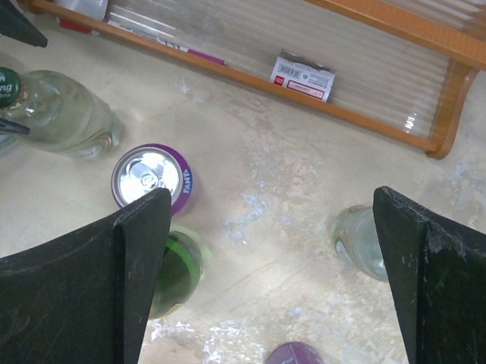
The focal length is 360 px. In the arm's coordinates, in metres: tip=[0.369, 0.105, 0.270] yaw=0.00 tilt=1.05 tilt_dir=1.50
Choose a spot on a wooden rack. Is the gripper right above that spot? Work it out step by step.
Wooden rack: pixel (472, 55)
Going straight down, the gripper lands at: (247, 204)
Error right in the picture: about 0.168 m
Error up in the picture: about 0.112 m
Picture right, in the arm's axes = (cos(yaw), sin(yaw)) = (cos(0.00), sin(0.00)) = (1.000, 0.000)
Picture up, in the arm's axes = (-sin(yaw), cos(yaw)) = (0.000, 1.000)
Move = error right * picture right + error up * picture up = 0.168 * (1.000, 0.000) + 0.112 * (0.000, 1.000) = (0.168, 0.112) m
Goal = tip + move = (0.369, 0.105) + (0.168, 0.112) = (0.537, 0.217) m
Distance to move = sqrt(0.168^2 + 0.112^2) = 0.202 m
Lined up (within 0.02 m)? 0.202 >= 0.02, so no
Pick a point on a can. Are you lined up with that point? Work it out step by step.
Can: pixel (152, 166)
Going straight down, the gripper lands at: (247, 204)
Error right in the picture: about -0.081 m
Error up in the picture: about 0.028 m
Picture right, in the arm's axes = (cos(yaw), sin(yaw)) = (cos(0.00), sin(0.00)) = (1.000, 0.000)
Picture up, in the arm's axes = (-sin(yaw), cos(yaw)) = (0.000, 1.000)
Move = error right * picture right + error up * picture up = -0.081 * (1.000, 0.000) + 0.028 * (0.000, 1.000) = (-0.081, 0.028) m
Goal = tip + move = (0.369, 0.105) + (-0.081, 0.028) = (0.288, 0.133) m
Distance to move = sqrt((-0.081)^2 + 0.028^2) = 0.086 m
Lined up (within 0.02 m)? 0.086 >= 0.02, so no
